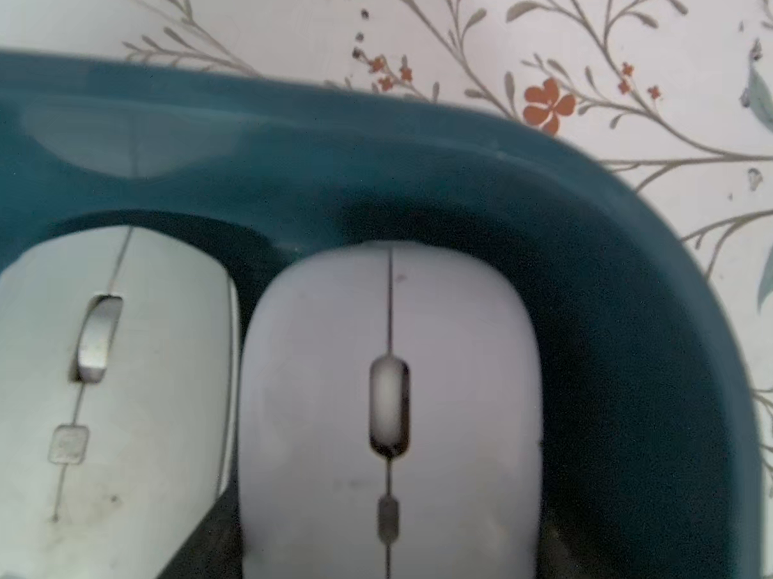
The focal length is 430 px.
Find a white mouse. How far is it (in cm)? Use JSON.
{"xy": [392, 423], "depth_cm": 7.6}
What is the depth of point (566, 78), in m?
0.130
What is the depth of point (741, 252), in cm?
13.6
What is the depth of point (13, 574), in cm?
8.0
